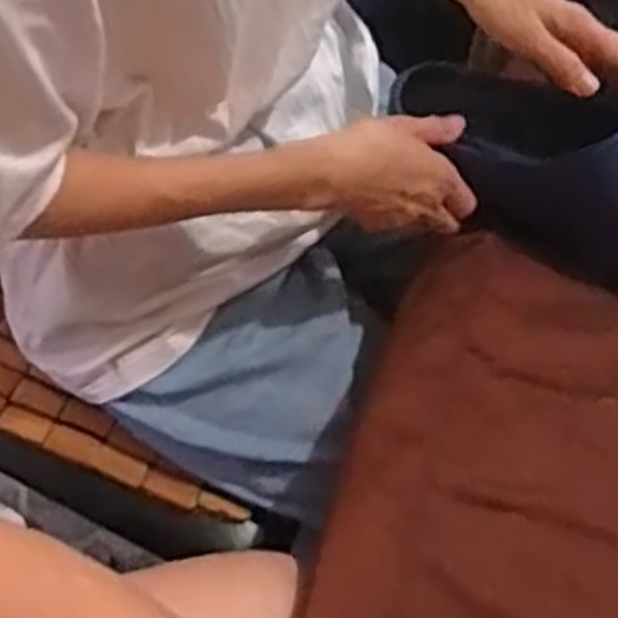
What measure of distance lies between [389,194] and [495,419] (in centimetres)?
15.7

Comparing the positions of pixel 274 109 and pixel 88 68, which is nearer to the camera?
pixel 88 68

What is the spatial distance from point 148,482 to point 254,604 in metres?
0.207

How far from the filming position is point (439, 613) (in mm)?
587

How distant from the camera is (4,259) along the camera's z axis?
0.707 metres

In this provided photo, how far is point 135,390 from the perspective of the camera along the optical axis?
754 millimetres

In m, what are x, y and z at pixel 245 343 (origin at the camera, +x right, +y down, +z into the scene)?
(-0.048, 0.025, 0.743)

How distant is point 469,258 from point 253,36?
0.226m

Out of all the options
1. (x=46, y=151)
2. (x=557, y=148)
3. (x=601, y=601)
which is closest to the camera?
(x=46, y=151)

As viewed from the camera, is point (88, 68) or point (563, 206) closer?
point (88, 68)

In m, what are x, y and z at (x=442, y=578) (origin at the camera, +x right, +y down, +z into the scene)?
(0.077, 0.156, 0.598)

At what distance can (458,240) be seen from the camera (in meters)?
0.716

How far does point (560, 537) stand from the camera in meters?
0.611

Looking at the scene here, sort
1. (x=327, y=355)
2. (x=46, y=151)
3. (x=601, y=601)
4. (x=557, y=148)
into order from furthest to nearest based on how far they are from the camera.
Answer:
(x=327, y=355) > (x=557, y=148) > (x=601, y=601) > (x=46, y=151)

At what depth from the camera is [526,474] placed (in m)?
0.624

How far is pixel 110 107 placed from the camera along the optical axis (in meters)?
0.617

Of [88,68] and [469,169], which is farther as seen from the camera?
[469,169]

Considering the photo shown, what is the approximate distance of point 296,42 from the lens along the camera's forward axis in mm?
634

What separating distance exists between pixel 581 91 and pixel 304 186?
192 mm

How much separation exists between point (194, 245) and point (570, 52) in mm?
287

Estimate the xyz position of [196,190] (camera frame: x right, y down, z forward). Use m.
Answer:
(-0.069, -0.073, 0.596)

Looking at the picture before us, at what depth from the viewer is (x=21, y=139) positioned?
510 mm

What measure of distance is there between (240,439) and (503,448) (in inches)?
8.25
